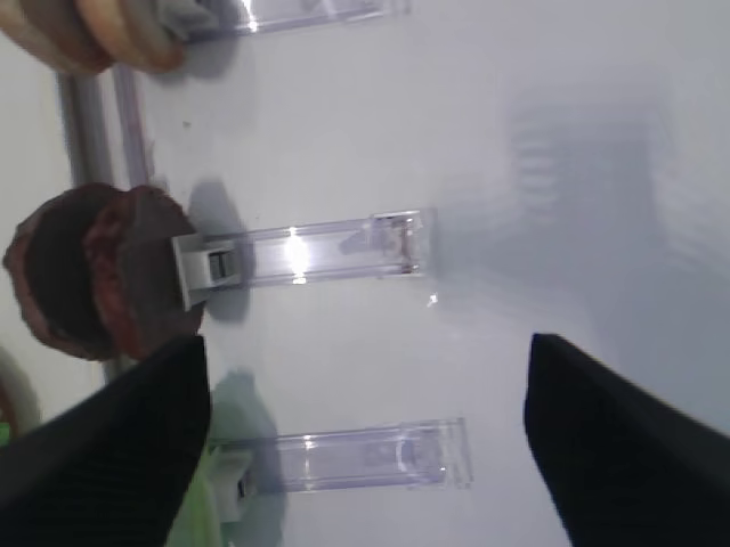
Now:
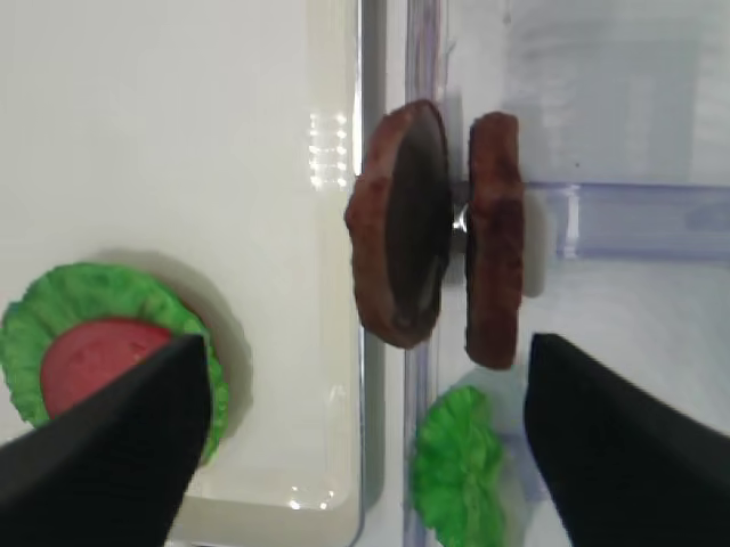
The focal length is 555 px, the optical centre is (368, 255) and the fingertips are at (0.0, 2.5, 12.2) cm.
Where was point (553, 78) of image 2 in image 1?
[226, 159]
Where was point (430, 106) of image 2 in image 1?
[105, 188]
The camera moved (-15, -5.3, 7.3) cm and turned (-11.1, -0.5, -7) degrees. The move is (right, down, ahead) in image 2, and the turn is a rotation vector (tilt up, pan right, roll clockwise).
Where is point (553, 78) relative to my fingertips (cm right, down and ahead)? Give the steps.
In image 1: (226, 159)
Lens distortion: small
With the camera's turn undone = (226, 159) rotated by (11.1, 0.5, 7) degrees = (243, 26)
Disparity in x = 243 - 553 = -310 px
Pixels from centre = 243 - 368 = -125 px
Depth = (focal length * move right - pixels from centre * move ahead) / disparity = (555 * (-15) - (-125) * 7.3) / (-310) = (-8325 - (-912.5)) / (-310) = -7412.5 / (-310) = 23.9 cm
Right of the camera = (x - centre x) * depth / focal length = (553 - 368) * 23.9 / 555 = 8.0 cm
Down from the camera = (y - centre y) * depth / focal length = (78 - 255) * 23.9 / 555 = -7.6 cm
From the fingertips = (right, down, depth) - fingertips = (8.0, -7.6, 23.9) - (0.0, 2.5, 12.2) = (8.0, -10.1, 11.7) cm
Between the fingers? no
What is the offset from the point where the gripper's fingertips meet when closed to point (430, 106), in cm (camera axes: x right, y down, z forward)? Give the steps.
In image 1: (105, 188)
Lens distortion: small
With the camera's turn undone = (105, 188) rotated by (11.1, 0.5, 7) degrees = (115, 42)
Disparity in x = 115 - 430 = -315 px
Pixels from centre = 115 - 368 = -253 px
Depth = (focal length * move right - pixels from centre * move ahead) / disparity = (555 * (-15) - (-253) * 7.3) / (-315) = (-8325 - (-1846.9)) / (-315) = -6478.1 / (-315) = 20.6 cm
Right of the camera = (x - centre x) * depth / focal length = (430 - 368) * 20.6 / 555 = 2.3 cm
Down from the camera = (y - centre y) * depth / focal length = (106 - 255) * 20.6 / 555 = -5.5 cm
From the fingertips = (right, down, depth) - fingertips = (2.3, -5.5, 20.6) - (0.0, 2.5, 12.2) = (2.3, -8.0, 8.4) cm
Between the fingers? no
